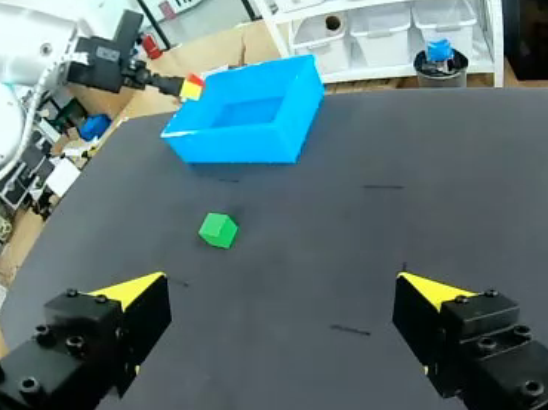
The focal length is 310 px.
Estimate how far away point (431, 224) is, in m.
0.285
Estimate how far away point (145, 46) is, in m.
3.763
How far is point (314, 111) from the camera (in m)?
0.465
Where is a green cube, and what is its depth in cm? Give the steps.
Position in the image: (219, 228)
Edge pixels: (200, 225), (236, 235)
Size in the image = sqrt((236 - 200)^2 + (235 - 225)^2) = 37 px
Real size ≈ 4.5 cm
Distance = focal length * real size / size in the image = 310 * 4.5 / 37 = 37.7 cm
